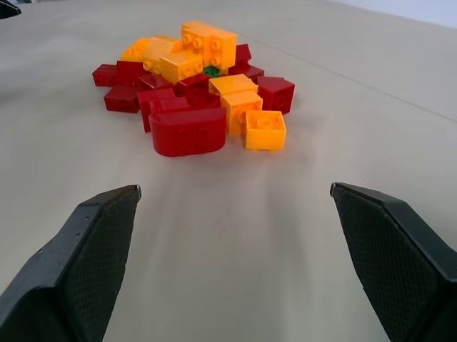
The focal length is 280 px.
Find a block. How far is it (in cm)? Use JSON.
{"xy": [265, 126], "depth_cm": 21.6}
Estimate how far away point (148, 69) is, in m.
0.268
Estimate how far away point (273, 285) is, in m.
0.144
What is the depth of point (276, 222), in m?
0.174
